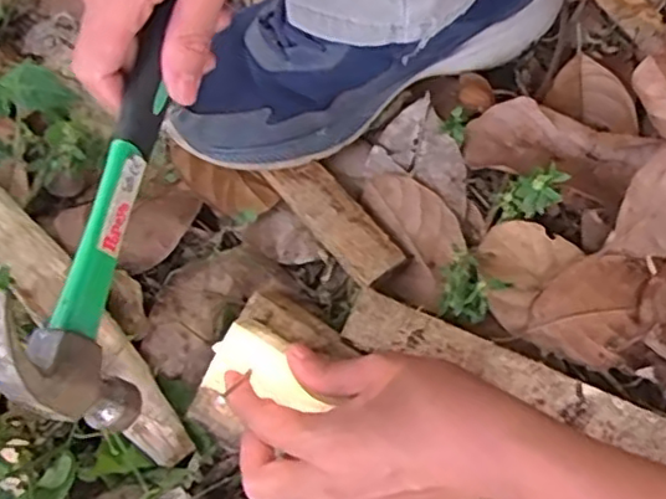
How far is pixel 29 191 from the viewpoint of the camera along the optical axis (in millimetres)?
468

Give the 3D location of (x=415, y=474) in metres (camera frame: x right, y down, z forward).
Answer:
(0.038, 0.104, 0.329)

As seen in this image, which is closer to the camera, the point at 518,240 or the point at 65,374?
the point at 65,374

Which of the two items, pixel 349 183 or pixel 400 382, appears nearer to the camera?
pixel 400 382

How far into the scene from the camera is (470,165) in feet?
1.570

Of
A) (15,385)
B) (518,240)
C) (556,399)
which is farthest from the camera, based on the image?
(518,240)

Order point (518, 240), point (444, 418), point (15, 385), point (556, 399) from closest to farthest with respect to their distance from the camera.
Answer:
1. point (15, 385)
2. point (444, 418)
3. point (556, 399)
4. point (518, 240)

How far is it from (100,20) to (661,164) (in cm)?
32.9

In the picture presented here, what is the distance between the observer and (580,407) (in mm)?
409

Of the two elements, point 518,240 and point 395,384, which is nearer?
point 395,384

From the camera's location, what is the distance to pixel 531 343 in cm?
43.5

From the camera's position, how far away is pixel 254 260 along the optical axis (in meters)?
0.465

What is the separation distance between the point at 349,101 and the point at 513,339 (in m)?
0.183

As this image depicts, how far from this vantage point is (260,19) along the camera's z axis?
46.6 centimetres

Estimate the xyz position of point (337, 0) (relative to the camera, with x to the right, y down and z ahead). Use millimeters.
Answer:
(2, -140, 399)

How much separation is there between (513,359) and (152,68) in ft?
0.845

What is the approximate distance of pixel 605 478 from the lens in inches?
10.43

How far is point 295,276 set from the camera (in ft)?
1.552

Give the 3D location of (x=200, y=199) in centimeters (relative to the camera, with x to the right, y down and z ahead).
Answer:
(-8.9, -3.4, 47.9)

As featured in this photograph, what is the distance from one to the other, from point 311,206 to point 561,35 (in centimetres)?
22.0

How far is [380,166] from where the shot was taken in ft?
1.593

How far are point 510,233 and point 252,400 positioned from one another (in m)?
0.202

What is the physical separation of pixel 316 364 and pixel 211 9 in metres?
0.186
